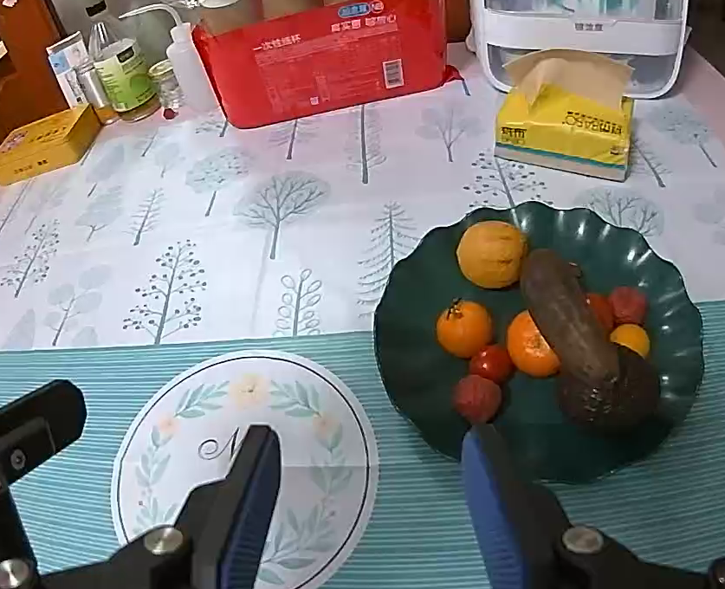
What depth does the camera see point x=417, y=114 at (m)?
0.582 m
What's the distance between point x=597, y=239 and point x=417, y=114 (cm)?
27.9 cm
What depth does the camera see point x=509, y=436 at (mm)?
318 mm
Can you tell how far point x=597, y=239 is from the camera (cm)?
39.3 cm
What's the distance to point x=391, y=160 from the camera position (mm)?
532 mm
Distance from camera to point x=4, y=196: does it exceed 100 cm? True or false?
false
